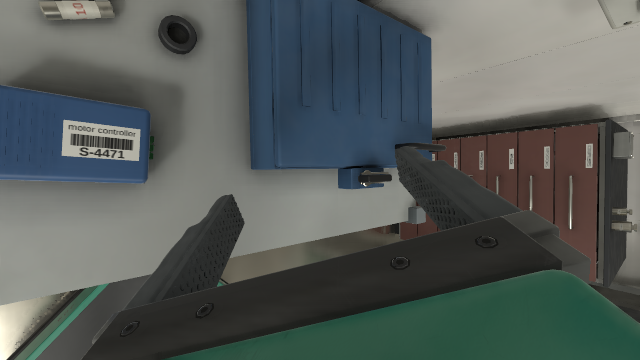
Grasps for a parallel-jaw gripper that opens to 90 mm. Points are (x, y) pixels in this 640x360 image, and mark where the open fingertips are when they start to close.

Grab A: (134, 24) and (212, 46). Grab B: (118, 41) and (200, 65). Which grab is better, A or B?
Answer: A

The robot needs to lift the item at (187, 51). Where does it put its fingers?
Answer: [[147, 19], [203, 54]]

